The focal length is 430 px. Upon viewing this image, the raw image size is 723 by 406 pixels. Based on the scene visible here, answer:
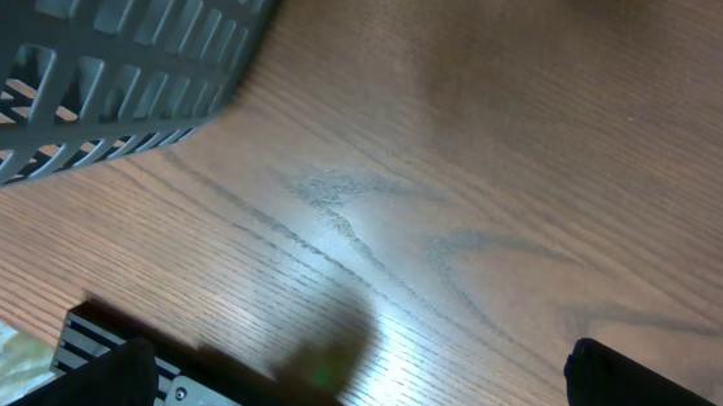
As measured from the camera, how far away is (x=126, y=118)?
19.4cm

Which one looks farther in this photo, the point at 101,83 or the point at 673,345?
the point at 673,345

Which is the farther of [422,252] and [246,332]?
[246,332]

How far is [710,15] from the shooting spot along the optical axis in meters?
0.267

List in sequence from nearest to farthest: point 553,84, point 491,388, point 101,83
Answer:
point 101,83 < point 553,84 < point 491,388

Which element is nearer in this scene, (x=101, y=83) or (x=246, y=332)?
(x=101, y=83)

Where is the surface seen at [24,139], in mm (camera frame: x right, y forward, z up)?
(-115, 142, 22)

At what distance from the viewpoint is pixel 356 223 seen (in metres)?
0.310

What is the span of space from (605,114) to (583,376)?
0.810 feet

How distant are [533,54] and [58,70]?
26.1cm

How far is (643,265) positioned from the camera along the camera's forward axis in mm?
292

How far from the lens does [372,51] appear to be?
292mm

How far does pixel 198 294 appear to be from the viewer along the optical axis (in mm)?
333

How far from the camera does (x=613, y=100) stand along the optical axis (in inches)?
11.00

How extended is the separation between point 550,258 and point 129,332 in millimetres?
331

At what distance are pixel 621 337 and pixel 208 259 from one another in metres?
0.310

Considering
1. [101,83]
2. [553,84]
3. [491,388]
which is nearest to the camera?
[101,83]

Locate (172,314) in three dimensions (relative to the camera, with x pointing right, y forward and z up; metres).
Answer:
(-0.153, 0.338, -0.091)

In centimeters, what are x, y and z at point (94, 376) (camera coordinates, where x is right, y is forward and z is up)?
(-4.9, 7.6, -3.2)

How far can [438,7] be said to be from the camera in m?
0.283

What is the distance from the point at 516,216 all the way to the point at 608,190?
0.062 metres

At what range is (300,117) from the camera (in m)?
0.304

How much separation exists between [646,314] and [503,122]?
16.9cm
